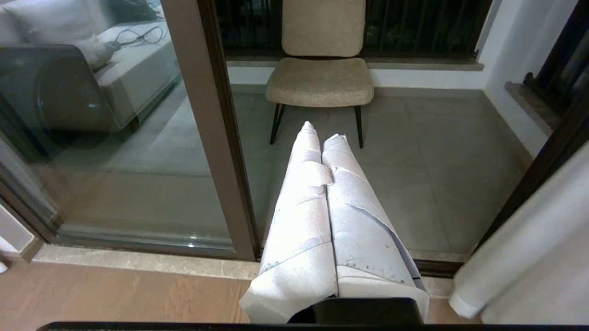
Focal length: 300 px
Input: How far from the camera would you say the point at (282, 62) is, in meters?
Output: Somewhere near 1.936 meters.
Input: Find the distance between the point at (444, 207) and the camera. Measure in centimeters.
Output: Approximately 152.6 centimeters.
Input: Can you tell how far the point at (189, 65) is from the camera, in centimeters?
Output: I'd say 68.4 centimeters.
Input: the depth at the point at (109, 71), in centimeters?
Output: That's 75.4 centimeters.
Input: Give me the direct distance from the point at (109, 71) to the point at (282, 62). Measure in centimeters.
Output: I'd say 132.9 centimeters.
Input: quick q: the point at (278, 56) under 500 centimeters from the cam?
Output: yes
